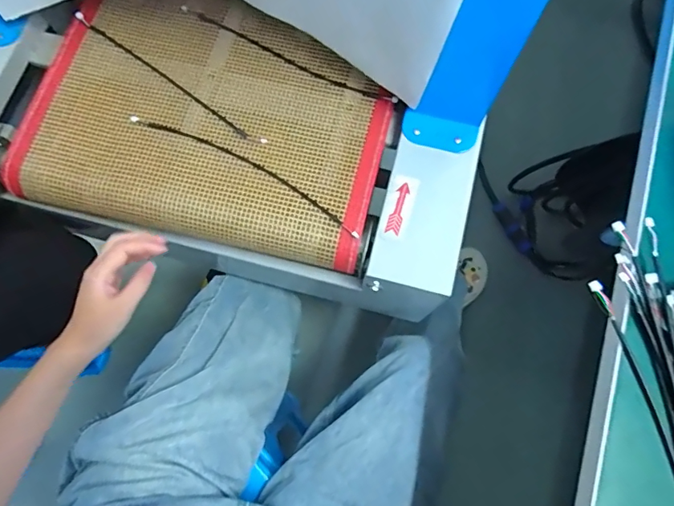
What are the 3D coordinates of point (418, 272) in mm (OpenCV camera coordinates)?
(80, 19, 452)

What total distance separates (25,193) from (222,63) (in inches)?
10.34

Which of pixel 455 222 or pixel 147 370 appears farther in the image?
pixel 147 370

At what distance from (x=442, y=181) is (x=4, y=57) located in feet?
1.71

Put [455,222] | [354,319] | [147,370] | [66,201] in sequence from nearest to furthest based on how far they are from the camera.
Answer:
[455,222], [66,201], [147,370], [354,319]

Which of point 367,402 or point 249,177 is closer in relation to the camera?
point 249,177

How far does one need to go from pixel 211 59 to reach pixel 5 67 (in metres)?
0.24

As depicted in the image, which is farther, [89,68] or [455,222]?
[89,68]

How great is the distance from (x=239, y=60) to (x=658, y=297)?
0.47 meters

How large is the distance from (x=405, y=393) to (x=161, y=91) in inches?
17.83

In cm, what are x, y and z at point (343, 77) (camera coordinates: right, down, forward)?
(0.8, -20.2, 53.0)

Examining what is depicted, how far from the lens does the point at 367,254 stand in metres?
0.47

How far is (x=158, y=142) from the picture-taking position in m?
0.51

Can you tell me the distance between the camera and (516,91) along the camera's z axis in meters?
0.99

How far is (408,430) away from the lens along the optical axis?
20.82 inches

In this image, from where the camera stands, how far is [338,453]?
534 mm

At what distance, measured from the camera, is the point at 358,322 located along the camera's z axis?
993mm

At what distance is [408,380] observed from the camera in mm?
571

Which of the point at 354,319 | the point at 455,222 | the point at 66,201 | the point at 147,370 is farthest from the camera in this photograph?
the point at 354,319

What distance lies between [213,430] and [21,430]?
0.18m

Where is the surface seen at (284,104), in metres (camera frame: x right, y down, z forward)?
(-0.059, -0.166, 0.517)

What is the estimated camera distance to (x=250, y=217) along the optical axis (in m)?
0.49

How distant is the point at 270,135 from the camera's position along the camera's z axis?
1.665ft
